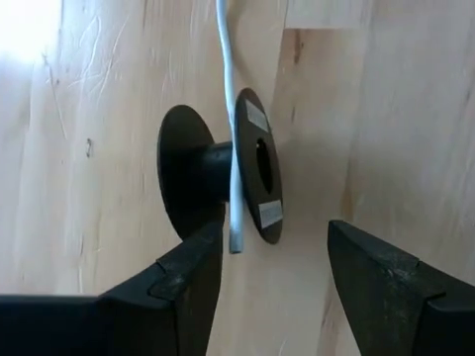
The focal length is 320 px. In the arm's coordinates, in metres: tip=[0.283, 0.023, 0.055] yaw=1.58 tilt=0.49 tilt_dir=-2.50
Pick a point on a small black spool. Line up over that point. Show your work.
Small black spool: pixel (193, 158)
Going straight down, the gripper lands at: (298, 220)
Error right in the picture ≈ -0.038 m
Error up in the picture ≈ 0.029 m
Picture right, in the arm's axes = (cos(yaw), sin(yaw)) = (cos(1.58), sin(1.58)) = (-0.009, 1.000)
Picture up, in the arm's axes = (-sin(yaw), cos(yaw)) = (-1.000, -0.009)
Move = error right × picture right + error up × picture up = -0.038 × (-0.009, 1.000) + 0.029 × (-1.000, -0.009) = (-0.029, -0.038) m
New position = tip + move = (0.283, 0.023) + (-0.029, -0.038) = (0.254, -0.015) m
Length of the move = √((-0.029)² + (-0.038)²) = 0.048 m
Lined up before the move (within 0.02 m)? 0.048 ≥ 0.02, so no
